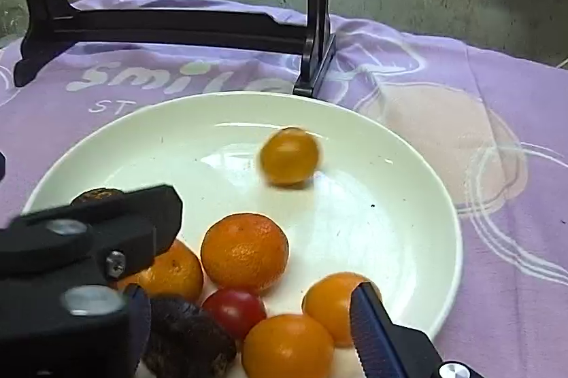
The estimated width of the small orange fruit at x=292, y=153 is 40 millimetres.
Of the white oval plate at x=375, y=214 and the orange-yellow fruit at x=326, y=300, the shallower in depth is the orange-yellow fruit.
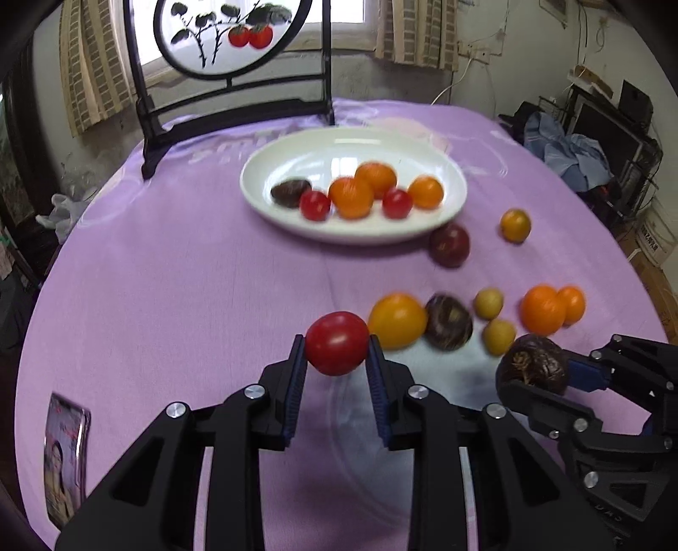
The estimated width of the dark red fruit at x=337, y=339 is 27 millimetres.
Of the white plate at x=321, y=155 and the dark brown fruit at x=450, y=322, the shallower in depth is the dark brown fruit.
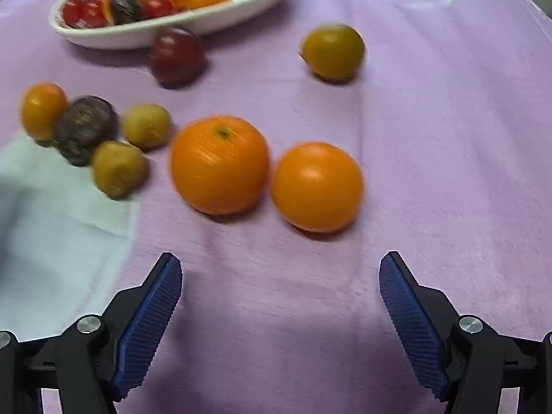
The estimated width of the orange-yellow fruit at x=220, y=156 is 43 millimetres.
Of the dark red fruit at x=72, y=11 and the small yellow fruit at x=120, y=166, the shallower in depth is the small yellow fruit.
